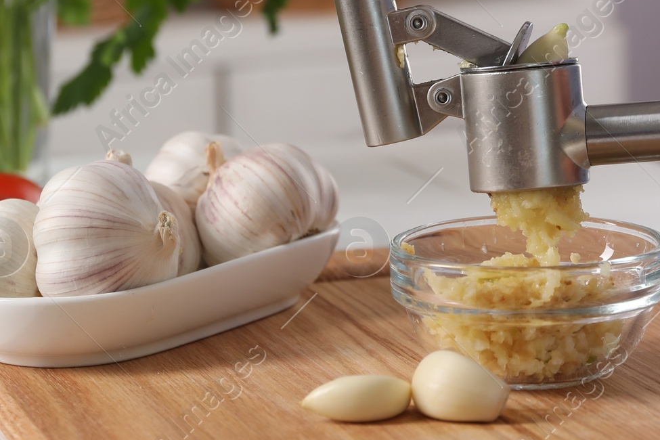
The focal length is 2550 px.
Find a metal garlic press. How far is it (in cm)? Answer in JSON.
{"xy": [369, 16], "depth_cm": 64.6}
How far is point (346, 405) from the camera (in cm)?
61.7
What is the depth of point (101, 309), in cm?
65.5
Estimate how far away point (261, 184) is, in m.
0.694
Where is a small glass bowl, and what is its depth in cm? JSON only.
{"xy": [531, 296], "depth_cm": 65.0}
